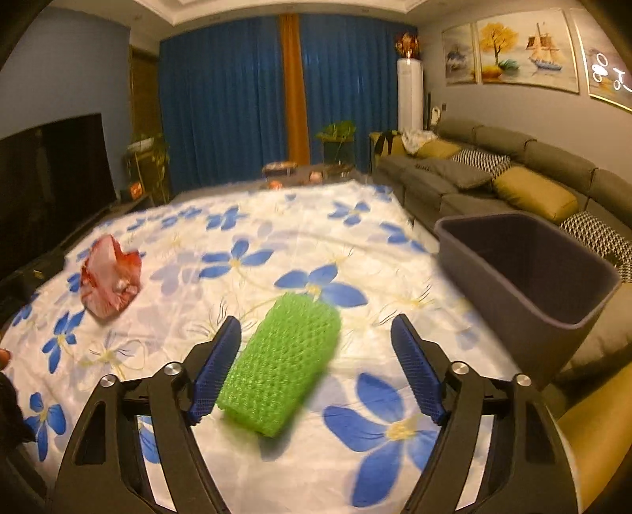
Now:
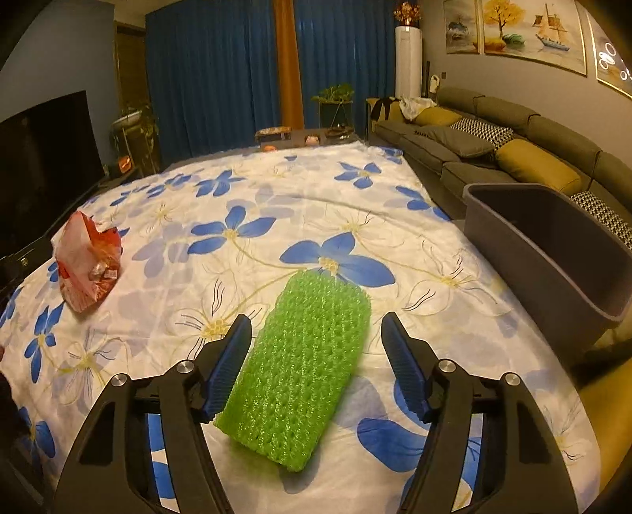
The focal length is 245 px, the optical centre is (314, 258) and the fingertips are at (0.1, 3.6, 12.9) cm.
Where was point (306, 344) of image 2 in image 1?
[284, 343]
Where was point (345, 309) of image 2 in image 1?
[317, 320]
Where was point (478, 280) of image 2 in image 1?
[443, 302]
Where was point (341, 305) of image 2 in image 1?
[315, 317]
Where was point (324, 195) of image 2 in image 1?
[316, 231]
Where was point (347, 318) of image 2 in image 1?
[318, 326]
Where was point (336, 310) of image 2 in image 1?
[310, 320]
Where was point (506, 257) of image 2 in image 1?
[469, 282]
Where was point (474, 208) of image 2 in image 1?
[445, 240]
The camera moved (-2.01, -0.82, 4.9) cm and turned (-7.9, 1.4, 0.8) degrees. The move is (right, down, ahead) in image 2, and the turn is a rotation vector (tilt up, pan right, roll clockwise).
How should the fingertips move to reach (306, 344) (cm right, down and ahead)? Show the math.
Same point in image 1: (284, 343)
Lens distortion: small
Corrected for the turn = (284, 343) rotated by (7.9, -1.4, -0.8) degrees = (280, 307)
Disparity in y = 307 - 344 = -37 px
Pixels from centre = 307 - 258 = 49 px
Depth = (focal length * move down - pixels from centre * move ahead) / disparity = (245 * (-0.82) - 49 * 4.9) / (-37) = (-200.9 - 240.1) / (-37) = -441 / (-37) = 11.9 cm
Right of the camera ~ -0.4 cm
Down from the camera ~ 4.4 cm
From the fingertips = (right, down, depth) - fingertips = (-0.4, 4.4, 11.9) - (0.1, 3.6, 12.9) = (-0.5, 0.8, -1.0) cm
If I closed now, would that point be between the fingertips? yes
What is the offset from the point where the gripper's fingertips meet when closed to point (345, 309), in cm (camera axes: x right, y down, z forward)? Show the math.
Same point in image 1: (317, 320)
Lens distortion: small
Corrected for the turn = (317, 320) rotated by (7.9, -1.4, -0.8) degrees = (312, 285)
Disparity in x = 312 - 345 = -33 px
Pixels from centre = 312 - 314 = -2 px
Depth = (focal length * move right - pixels from centre * move ahead) / disparity = (245 * (-2.01) - (-2) * 4.9) / (-33) = (-492.45 - (-9.8)) / (-33) = -482.65 / (-33) = 14.6 cm
Right of the camera = (x - centre x) * depth / focal length = (345 - 314) * 14.6 / 245 = 1.8 cm
Down from the camera = (y - centre y) * depth / focal length = (309 - 258) * 14.6 / 245 = 3.0 cm
From the fingertips = (right, down, depth) - fingertips = (1.8, 3.0, 14.6) - (0.1, 3.6, 12.9) = (1.7, -0.6, 1.7) cm
If I closed now, would that point be between the fingertips? no
